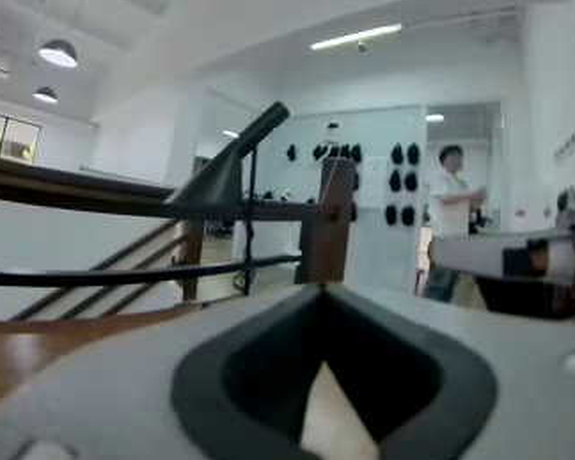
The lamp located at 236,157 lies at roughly 0.6m from the camera.
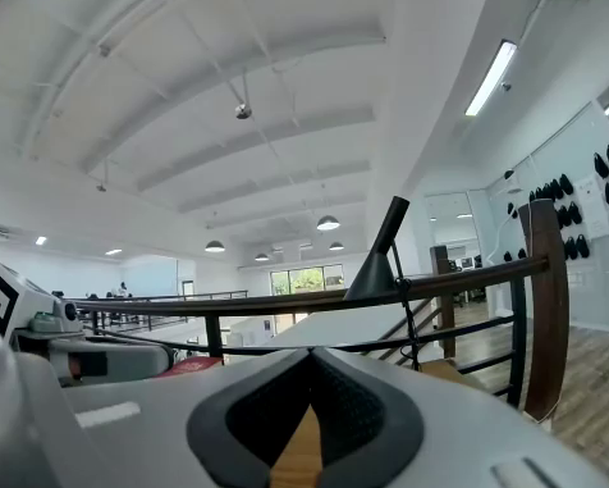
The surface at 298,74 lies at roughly 2.3m from the camera.
